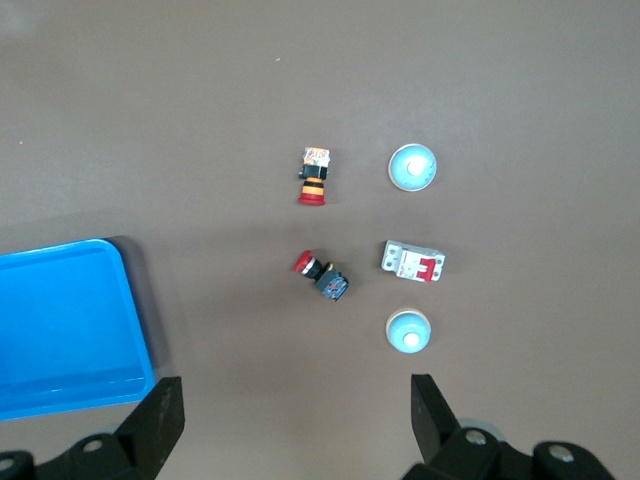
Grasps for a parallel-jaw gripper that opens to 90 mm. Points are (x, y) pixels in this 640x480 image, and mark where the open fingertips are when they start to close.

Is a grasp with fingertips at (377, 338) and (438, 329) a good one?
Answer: Yes

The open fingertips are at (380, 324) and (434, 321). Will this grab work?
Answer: Yes

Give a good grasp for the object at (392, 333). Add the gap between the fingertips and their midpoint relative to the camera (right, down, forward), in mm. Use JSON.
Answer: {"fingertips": [[381, 337], [434, 319]], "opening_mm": 83, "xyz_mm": [127, 129, 574]}

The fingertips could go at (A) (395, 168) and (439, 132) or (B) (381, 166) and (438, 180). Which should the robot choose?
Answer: B

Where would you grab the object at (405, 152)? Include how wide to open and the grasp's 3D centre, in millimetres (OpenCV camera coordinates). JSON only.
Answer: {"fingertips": [[409, 137], [413, 196]], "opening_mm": 80, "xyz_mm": [122, -102, 530]}

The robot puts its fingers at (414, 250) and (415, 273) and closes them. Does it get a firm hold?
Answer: No

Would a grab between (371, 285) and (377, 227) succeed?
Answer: No

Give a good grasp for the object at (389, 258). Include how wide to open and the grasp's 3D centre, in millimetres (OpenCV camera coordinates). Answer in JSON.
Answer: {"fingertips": [[401, 280], [412, 239]], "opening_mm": 58, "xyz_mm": [116, 25, 528]}

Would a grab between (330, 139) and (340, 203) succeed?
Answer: No

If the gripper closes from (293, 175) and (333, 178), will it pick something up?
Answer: Yes

